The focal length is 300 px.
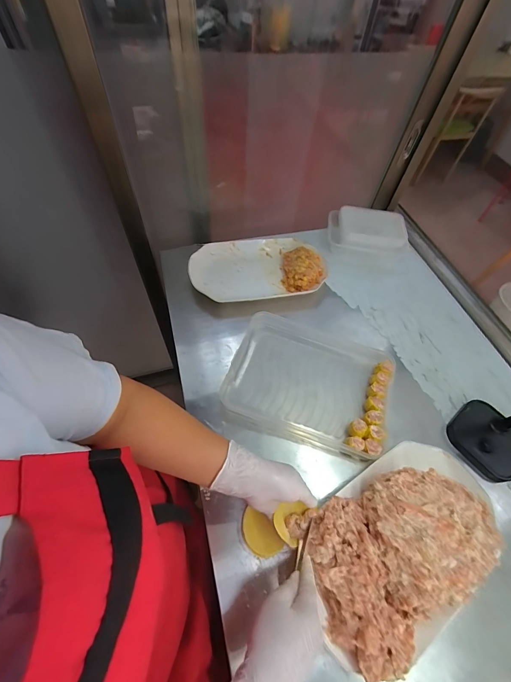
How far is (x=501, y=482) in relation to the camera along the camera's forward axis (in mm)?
520

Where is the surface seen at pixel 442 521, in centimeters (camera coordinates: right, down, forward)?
(25.9, 24.9, 41.1)

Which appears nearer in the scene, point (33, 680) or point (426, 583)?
point (33, 680)

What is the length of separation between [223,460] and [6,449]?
0.238 metres

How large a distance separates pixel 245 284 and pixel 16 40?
88.4 cm

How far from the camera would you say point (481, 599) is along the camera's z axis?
43.8 cm

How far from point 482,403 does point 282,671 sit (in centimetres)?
55.2

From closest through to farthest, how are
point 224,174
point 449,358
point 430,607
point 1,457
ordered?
point 1,457 < point 430,607 < point 449,358 < point 224,174

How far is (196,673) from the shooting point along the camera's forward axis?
1.249 ft

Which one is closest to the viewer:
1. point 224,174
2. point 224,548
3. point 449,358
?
point 224,548

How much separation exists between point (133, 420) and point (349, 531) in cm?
33.4

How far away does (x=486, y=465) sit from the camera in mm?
528

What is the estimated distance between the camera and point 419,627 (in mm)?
395

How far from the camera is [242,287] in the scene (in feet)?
2.280

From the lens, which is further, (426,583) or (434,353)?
(434,353)

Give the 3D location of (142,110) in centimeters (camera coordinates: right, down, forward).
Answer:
(-38.1, -77.7, 99.3)

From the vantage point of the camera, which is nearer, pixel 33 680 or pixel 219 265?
pixel 33 680

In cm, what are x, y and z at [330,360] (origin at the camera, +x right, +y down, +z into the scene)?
(15.7, 4.0, 62.0)

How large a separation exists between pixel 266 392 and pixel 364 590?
1.042 ft

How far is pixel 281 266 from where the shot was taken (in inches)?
29.37

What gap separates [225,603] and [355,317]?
2.008ft

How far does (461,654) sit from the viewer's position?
1.322 feet

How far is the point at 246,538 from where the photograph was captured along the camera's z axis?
43.8 cm
